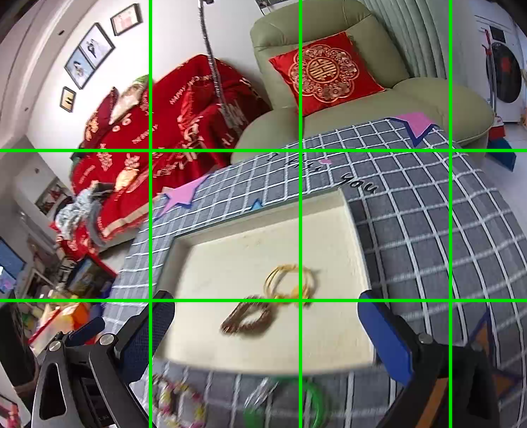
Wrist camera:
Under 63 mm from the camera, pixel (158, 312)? No
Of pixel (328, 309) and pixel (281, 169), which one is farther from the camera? pixel (281, 169)
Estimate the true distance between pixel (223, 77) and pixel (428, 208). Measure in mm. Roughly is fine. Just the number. 1478
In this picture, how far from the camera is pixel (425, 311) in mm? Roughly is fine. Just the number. 149
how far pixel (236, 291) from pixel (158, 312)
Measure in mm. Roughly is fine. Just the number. 187
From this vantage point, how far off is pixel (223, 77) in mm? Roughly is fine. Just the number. 1265
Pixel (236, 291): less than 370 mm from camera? Yes
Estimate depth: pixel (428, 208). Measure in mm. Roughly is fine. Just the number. 220
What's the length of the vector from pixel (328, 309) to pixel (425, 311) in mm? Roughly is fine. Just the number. 103
